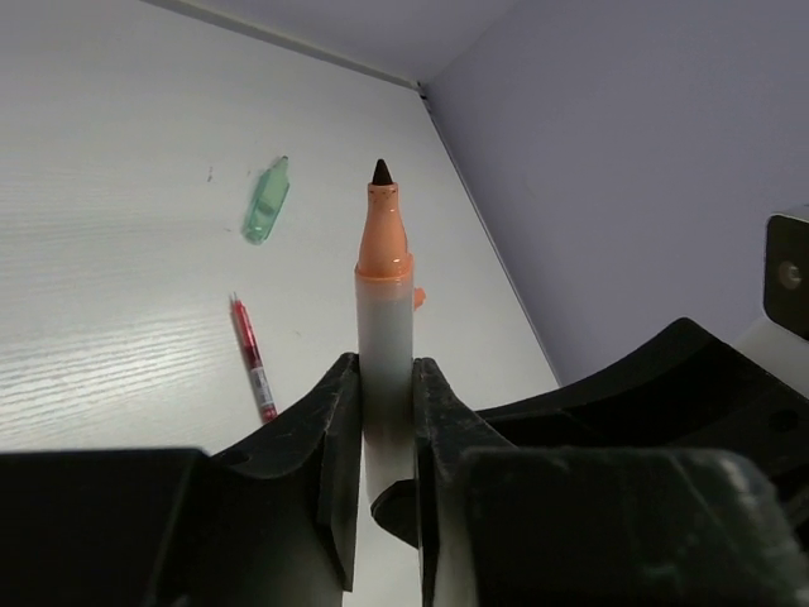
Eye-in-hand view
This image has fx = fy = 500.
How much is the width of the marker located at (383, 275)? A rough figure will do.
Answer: 13mm
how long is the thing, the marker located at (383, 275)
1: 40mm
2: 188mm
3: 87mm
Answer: 3
